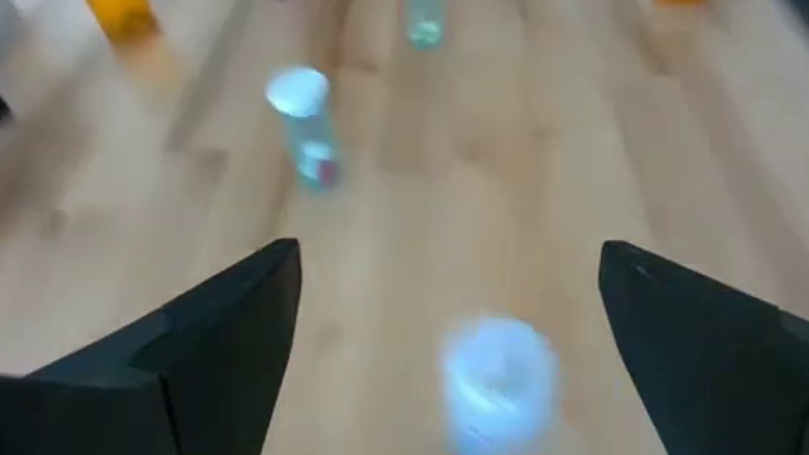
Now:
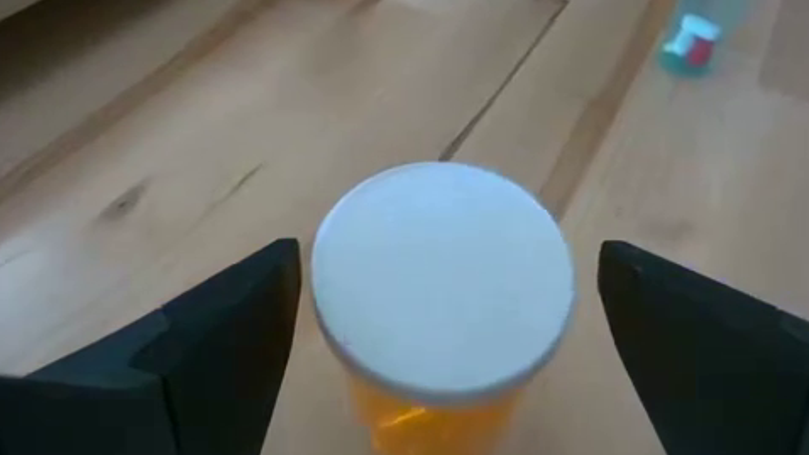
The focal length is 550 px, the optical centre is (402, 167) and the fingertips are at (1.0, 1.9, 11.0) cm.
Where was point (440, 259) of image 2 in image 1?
out of view
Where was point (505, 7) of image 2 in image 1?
[180, 175]
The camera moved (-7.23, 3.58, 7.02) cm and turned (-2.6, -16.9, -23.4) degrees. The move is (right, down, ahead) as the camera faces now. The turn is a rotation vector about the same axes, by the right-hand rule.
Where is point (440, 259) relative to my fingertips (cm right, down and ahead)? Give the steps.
Match in image 1: out of view, so can't triangulate
Depth ≈ 9.1 cm
Right of the camera = (x − centre x) × depth ÷ focal length = (440 − 402) × 9.1 ÷ 550 = 0.6 cm
Down from the camera = (y − centre y) × depth ÷ focal length = (259 − 167) × 9.1 ÷ 550 = 1.5 cm
From the fingertips = (right, down, depth) − fingertips = (0.6, 1.5, 9.1) − (1.0, 1.9, 11.0) = (-0.4, -0.4, -1.9) cm
If I closed now, would that point be between the fingertips? maybe
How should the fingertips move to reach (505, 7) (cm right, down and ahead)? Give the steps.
Match in image 1: (180, 175)
Lens distortion: small
Without the rotation = (180, 175) rotated by (2.6, 16.9, 23.4) degrees = (367, 99)
Shift in x = 367 − 505 = -138 px
Pixels from centre = 367 − 402 = -35 px
Depth = (focal length × move right − pixels from centre × move ahead) ÷ shift = (550 × (-7.23) − (-35) × 7.02) ÷ (-138) = (-3976.5 − (-245.7)) ÷ (-138) = -3730.8 ÷ (-138) = 27.0 cm
Right of the camera = (x − centre x) × depth ÷ focal length = (505 − 402) × 27.0 ÷ 550 = 5.1 cm
Down from the camera = (y − centre y) × depth ÷ focal length = (7 − 167) × 27.0 ÷ 550 = -7.9 cm
From the fingertips = (right, down, depth) − fingertips = (5.1, -7.9, 27.0) − (1.0, 1.9, 11.0) = (4.1, -9.8, 16.0) cm
If I closed now, would that point be between the fingertips? no
